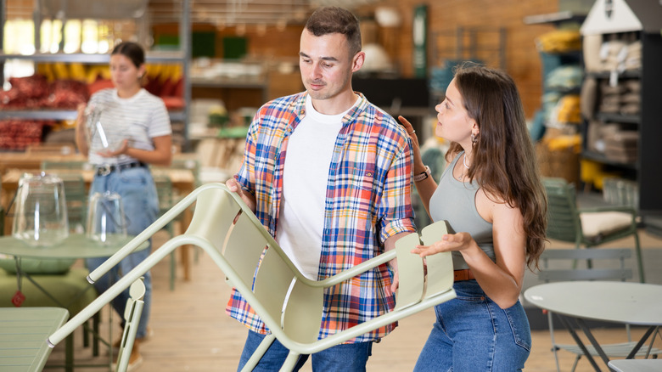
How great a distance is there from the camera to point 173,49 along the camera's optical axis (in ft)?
56.1

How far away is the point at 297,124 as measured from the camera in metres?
2.05

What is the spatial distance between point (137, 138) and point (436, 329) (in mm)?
2206

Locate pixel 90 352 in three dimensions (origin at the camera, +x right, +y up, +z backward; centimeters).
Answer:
(-127, -88, -397)

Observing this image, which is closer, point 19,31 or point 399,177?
point 399,177

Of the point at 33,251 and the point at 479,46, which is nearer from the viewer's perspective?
the point at 33,251

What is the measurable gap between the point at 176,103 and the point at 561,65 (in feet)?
16.3

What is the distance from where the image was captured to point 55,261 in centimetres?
368

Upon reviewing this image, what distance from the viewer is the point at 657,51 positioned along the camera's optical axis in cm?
684

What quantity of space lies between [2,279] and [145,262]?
101 inches

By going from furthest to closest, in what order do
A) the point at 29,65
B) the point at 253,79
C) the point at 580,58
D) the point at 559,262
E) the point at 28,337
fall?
the point at 29,65 → the point at 253,79 → the point at 580,58 → the point at 559,262 → the point at 28,337

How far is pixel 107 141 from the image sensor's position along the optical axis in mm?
3582

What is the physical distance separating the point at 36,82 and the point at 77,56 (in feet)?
1.47

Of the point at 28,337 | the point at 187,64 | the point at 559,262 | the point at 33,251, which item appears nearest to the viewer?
the point at 28,337

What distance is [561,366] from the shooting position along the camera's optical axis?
12.7ft

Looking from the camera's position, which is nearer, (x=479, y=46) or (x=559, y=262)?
(x=559, y=262)

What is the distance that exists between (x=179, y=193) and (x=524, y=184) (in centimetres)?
427

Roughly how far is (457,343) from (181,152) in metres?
5.02

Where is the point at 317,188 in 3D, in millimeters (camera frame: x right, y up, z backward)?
(-35, -8, -1999)

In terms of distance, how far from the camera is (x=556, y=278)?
321 cm

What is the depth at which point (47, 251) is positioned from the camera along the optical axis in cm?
289

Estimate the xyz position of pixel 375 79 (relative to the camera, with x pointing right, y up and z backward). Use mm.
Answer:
(809, 1933, -13680)

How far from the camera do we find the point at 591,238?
5000 millimetres
